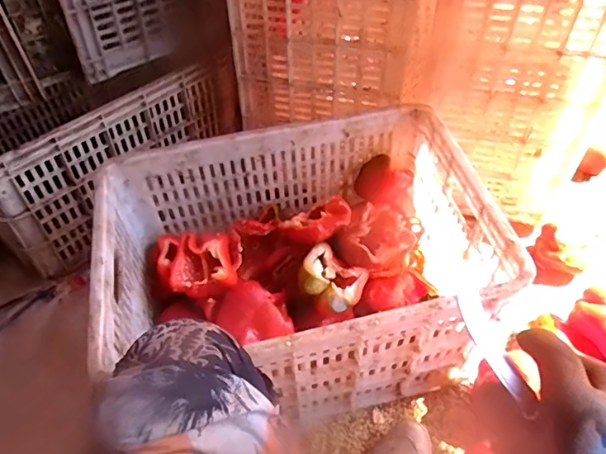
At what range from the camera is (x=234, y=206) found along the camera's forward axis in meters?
0.840

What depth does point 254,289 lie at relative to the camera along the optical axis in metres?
0.742

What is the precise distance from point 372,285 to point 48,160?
0.560 metres

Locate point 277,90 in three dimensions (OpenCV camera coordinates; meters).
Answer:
(-0.046, -0.247, 0.892)

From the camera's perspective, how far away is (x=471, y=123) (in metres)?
0.850

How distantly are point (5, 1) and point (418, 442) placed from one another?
0.862 m

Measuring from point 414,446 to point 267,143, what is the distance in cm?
49.0

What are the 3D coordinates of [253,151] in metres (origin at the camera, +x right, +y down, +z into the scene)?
(-0.078, -0.118, 0.769)

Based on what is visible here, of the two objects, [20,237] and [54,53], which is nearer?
[54,53]

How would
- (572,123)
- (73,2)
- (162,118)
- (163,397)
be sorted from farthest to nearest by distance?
1. (162,118)
2. (572,123)
3. (73,2)
4. (163,397)

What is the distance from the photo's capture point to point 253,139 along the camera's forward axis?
753mm

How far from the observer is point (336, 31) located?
2.468 ft

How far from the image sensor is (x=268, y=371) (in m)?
0.591

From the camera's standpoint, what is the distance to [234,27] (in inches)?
30.82

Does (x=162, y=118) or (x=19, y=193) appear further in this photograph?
(x=162, y=118)

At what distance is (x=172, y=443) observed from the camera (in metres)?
0.374

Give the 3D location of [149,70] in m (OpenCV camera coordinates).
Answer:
(-0.281, -0.287, 0.904)

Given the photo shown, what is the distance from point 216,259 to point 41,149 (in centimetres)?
32.7

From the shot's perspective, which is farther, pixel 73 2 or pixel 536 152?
pixel 536 152

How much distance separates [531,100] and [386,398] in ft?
1.762

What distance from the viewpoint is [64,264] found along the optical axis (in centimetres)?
95.4

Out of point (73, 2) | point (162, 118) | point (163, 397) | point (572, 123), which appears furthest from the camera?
point (162, 118)

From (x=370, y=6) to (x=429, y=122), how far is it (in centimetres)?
19.3
